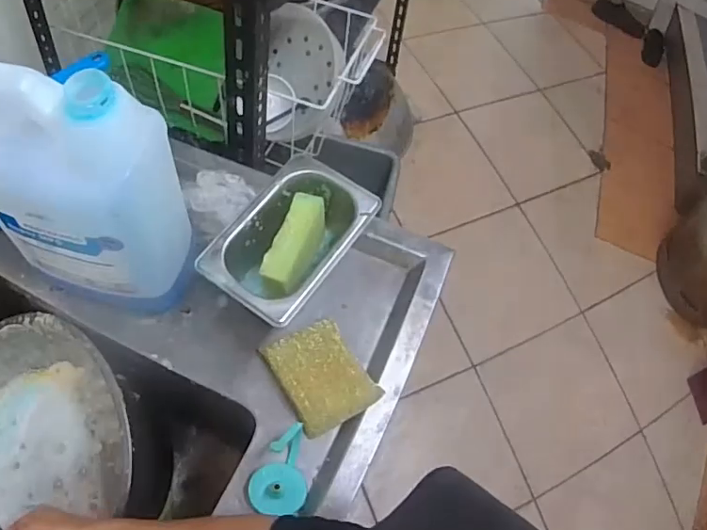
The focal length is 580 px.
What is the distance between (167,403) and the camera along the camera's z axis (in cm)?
84.2

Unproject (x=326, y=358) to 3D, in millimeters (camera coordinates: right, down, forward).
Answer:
(-26, 97, 595)

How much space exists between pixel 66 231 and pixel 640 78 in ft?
7.53

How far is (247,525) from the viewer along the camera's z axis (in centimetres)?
49.7

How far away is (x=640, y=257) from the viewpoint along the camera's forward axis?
1719 mm

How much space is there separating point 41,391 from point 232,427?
30.0 centimetres

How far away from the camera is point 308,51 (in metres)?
0.91

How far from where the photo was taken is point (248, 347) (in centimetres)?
61.3

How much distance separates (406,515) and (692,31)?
248.1 cm

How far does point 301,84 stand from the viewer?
925 millimetres

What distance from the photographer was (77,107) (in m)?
0.37

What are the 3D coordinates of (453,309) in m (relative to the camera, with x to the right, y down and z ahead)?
(0.275, 0.121, 1.560)

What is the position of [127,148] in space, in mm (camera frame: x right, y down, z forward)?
(-166, -86, 400)

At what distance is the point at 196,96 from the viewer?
2.951 ft

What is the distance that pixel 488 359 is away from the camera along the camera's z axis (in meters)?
1.52
